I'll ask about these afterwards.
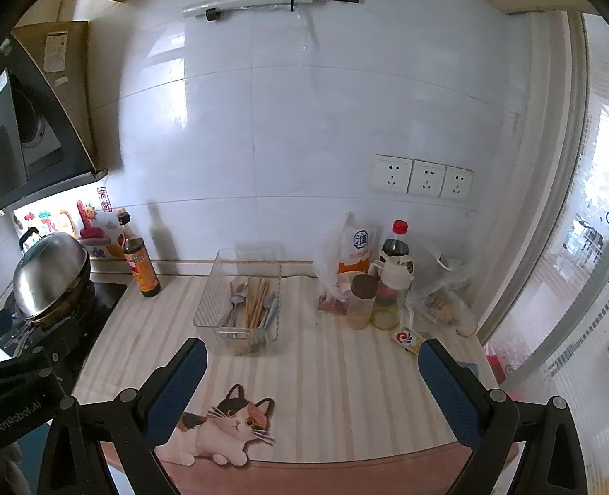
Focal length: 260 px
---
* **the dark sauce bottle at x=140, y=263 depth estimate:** 0.549 m
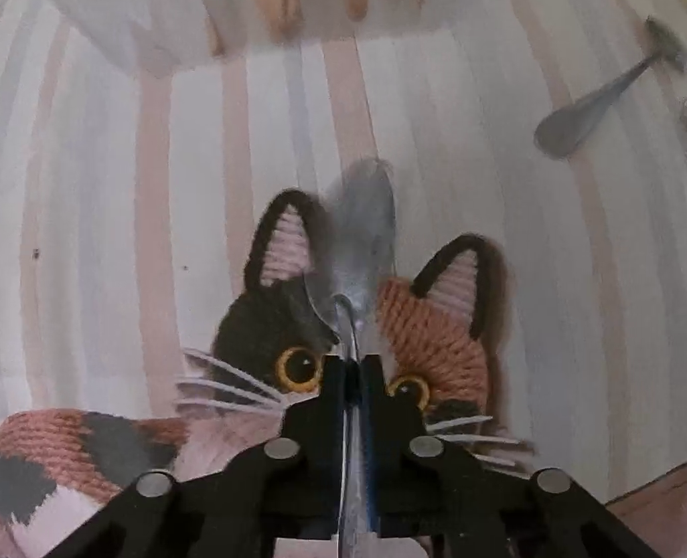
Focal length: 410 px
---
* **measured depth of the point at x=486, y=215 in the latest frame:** 0.145 m
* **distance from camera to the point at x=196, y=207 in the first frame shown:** 0.582 m
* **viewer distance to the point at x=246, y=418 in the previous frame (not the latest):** 0.367 m
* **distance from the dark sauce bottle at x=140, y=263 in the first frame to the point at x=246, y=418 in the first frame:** 0.447 m
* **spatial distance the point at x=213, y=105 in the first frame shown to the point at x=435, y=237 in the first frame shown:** 0.620 m
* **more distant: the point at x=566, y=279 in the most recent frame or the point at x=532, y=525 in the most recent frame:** the point at x=566, y=279 in the most recent frame
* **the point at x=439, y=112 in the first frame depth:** 0.439 m
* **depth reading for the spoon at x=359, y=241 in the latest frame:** 0.143 m
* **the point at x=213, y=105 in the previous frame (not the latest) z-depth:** 0.448 m
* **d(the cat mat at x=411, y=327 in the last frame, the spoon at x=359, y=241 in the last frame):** 0.035 m
